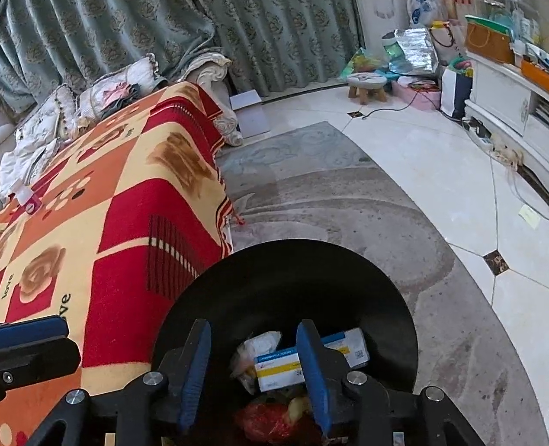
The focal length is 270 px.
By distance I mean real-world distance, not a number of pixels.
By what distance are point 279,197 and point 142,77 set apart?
114.2 cm

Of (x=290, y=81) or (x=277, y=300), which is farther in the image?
(x=290, y=81)

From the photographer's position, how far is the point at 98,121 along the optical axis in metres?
1.310

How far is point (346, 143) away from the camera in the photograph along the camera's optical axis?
3.975 ft

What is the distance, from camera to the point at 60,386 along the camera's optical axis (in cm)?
15.2

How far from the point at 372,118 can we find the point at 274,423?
1.505 metres

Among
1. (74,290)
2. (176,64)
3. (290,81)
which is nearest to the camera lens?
(74,290)

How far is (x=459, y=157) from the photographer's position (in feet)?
3.330

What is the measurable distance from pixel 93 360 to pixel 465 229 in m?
0.997

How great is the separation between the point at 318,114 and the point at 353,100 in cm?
32.7

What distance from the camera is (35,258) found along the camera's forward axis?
1.041ft

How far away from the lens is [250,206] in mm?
1027

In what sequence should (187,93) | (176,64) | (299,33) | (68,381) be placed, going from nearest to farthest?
(68,381), (187,93), (176,64), (299,33)

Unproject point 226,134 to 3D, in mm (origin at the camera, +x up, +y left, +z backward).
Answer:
(468, 243, -1336)

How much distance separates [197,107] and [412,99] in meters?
1.333

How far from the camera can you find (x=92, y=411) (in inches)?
2.04

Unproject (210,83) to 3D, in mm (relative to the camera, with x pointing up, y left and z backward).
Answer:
(694, 292, -1159)

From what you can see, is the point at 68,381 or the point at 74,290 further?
the point at 74,290

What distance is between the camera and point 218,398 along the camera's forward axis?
242 millimetres

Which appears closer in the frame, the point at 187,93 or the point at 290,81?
the point at 187,93

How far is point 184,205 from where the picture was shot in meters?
0.389

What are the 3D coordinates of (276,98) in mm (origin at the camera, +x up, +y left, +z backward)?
(948, -34, -1882)

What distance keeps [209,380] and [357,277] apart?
0.188m
